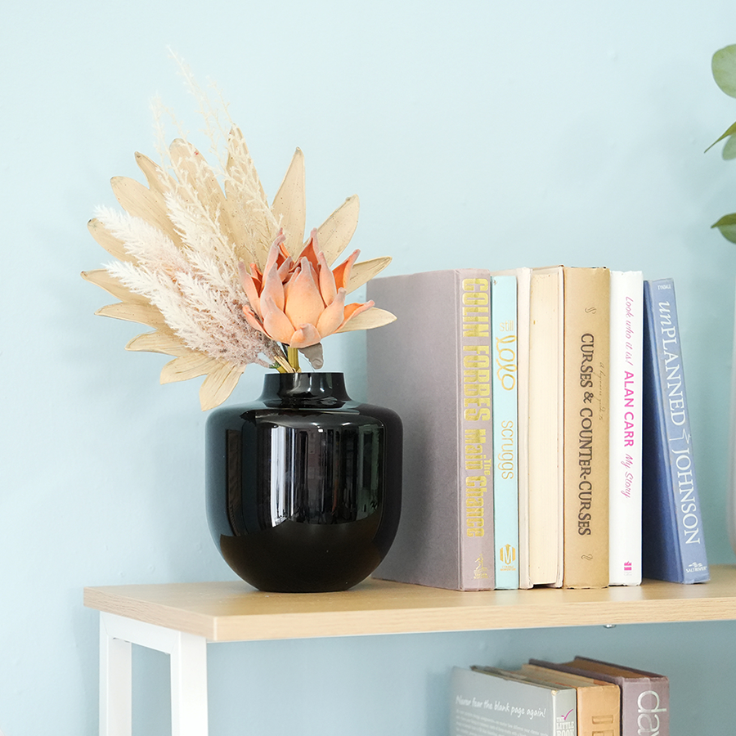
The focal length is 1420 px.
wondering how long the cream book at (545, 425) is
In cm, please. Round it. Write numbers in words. Twenty-four centimetres.
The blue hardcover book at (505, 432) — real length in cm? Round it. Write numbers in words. Twenty-three centimetres.
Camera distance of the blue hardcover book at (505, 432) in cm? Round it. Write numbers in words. One hundred seven centimetres.
